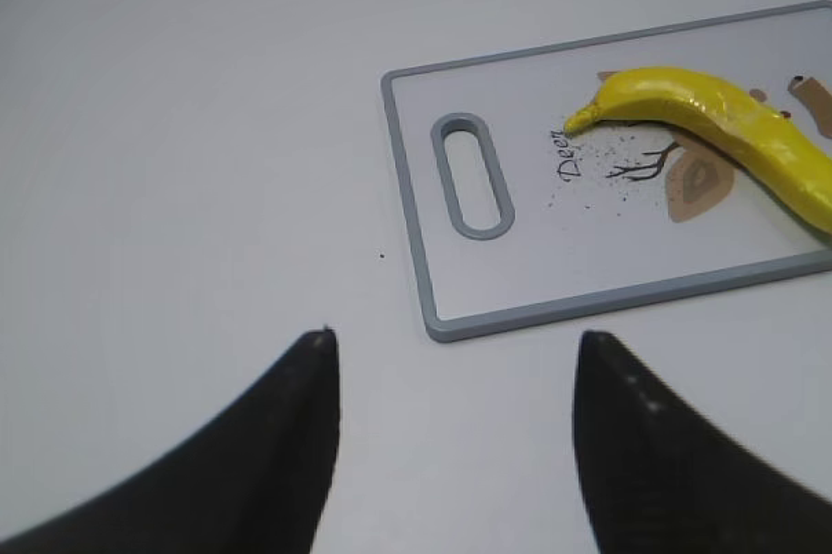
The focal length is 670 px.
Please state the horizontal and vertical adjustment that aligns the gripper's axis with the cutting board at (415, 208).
left: 2.3 centimetres, then down: 8.2 centimetres
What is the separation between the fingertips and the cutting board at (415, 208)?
31.3 centimetres
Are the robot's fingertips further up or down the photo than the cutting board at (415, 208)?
down
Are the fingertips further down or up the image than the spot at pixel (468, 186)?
down
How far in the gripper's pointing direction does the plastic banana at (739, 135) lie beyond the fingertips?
30.7 centimetres
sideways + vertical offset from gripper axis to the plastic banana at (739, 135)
right: 17.7 centimetres, then down: 3.6 centimetres
